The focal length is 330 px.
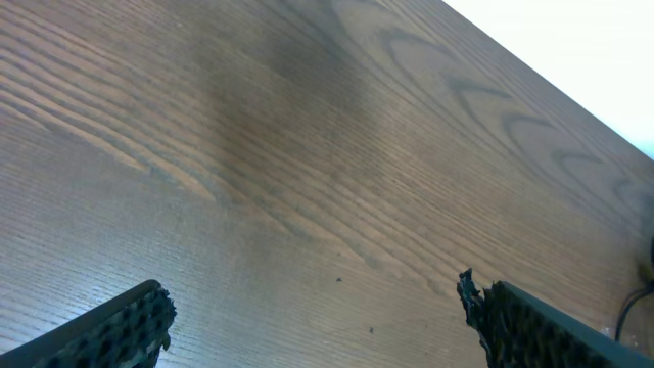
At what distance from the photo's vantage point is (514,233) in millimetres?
423

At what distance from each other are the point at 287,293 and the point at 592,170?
0.493 m

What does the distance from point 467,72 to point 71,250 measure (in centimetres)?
45.9

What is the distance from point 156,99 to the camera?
0.940 feet

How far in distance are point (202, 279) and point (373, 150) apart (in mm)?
210

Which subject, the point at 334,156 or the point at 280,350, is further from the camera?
the point at 334,156

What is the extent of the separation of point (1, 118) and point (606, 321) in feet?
2.361

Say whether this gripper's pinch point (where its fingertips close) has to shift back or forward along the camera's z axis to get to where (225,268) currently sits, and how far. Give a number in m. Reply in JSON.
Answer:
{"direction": "forward", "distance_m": 0.195}

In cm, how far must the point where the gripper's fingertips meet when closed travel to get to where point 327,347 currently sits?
25.1

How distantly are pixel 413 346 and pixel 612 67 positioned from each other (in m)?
0.439

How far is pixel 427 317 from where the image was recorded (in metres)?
0.360

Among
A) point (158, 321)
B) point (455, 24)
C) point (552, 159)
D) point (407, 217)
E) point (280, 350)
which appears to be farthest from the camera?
point (552, 159)

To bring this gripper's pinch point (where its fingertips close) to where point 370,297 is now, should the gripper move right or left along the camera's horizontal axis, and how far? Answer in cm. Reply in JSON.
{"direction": "right", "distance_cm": 4.3}

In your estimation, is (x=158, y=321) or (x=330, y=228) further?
(x=330, y=228)

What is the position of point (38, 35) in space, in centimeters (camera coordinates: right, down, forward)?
(-23.1, -11.9, 26.0)

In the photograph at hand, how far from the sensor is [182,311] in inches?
10.78

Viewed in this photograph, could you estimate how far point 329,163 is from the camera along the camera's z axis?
339 mm

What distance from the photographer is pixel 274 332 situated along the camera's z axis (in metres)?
0.299

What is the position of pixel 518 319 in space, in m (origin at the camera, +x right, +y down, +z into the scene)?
(0.047, 0.033, 0.082)

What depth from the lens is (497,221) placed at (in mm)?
414

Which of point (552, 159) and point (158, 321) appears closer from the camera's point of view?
point (158, 321)

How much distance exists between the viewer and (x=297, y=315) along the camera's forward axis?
30.9cm

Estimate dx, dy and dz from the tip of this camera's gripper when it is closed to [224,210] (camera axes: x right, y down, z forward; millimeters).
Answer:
(-93, -12, 201)

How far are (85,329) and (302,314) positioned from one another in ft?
0.861

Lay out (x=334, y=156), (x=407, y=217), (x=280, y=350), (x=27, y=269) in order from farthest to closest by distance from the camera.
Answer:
(x=407, y=217), (x=334, y=156), (x=280, y=350), (x=27, y=269)

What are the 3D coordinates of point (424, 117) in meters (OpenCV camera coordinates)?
(0.112, -0.081, 0.392)

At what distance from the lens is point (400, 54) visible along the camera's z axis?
38.9cm
